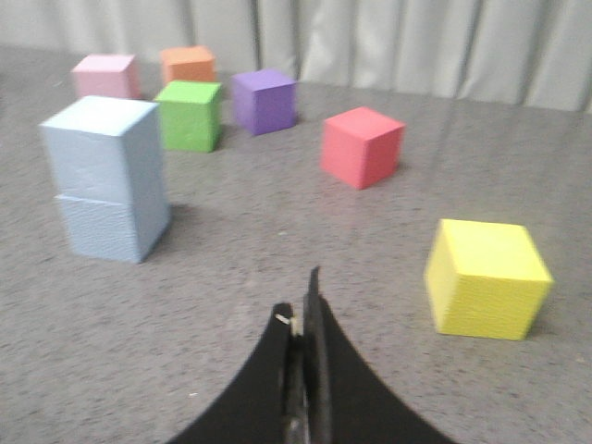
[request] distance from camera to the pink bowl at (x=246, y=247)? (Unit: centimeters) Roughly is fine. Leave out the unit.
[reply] No pink bowl visible
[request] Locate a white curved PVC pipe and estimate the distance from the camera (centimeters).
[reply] Not visible
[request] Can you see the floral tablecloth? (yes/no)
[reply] No
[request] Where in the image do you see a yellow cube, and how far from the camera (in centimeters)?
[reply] (x=486, y=277), 30 centimeters
